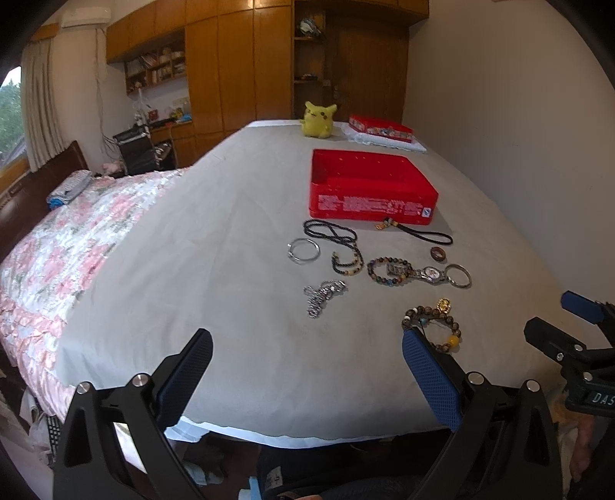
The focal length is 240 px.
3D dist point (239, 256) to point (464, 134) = 181.1cm.
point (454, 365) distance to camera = 7.2cm.
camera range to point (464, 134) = 126.1cm.
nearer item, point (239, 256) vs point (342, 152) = Point (239, 256).
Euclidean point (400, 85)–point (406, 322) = 312.7cm.
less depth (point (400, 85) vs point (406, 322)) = Point (406, 322).
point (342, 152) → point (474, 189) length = 47.0cm.
